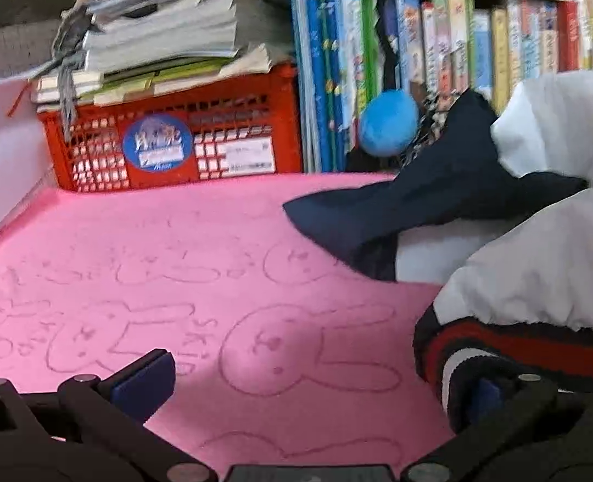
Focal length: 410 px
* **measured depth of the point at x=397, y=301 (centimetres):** 25
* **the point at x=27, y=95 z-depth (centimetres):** 45
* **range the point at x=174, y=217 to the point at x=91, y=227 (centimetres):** 10
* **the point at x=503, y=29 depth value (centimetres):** 41
